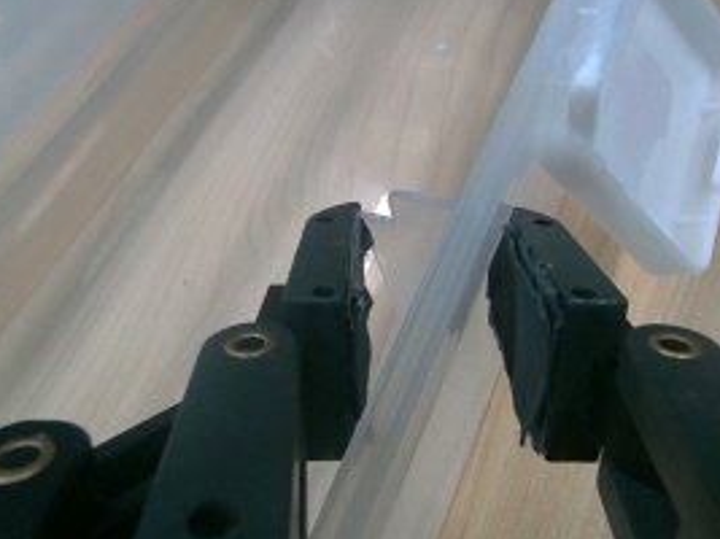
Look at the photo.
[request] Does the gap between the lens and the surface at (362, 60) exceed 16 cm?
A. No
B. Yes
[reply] B.
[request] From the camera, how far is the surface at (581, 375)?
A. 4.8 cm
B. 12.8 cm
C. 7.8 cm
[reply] C.
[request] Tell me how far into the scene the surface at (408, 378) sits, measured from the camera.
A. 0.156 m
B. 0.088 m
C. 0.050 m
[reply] B.
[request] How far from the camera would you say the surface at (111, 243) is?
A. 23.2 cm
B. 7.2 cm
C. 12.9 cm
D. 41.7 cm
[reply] A.
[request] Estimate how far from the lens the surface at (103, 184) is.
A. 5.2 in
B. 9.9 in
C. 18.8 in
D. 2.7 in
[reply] B.
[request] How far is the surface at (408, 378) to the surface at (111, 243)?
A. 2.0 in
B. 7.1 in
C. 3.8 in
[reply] B.
